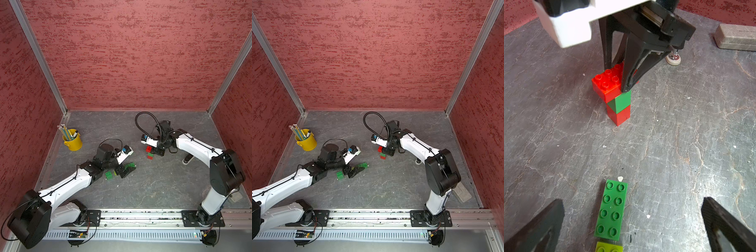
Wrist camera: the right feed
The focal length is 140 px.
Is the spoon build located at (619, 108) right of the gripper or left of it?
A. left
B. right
A.
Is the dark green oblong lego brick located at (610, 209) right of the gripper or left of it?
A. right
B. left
B.
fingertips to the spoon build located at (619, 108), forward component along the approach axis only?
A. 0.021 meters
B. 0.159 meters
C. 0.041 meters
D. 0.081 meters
B.
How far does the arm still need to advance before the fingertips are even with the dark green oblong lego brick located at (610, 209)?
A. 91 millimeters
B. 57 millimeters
B.
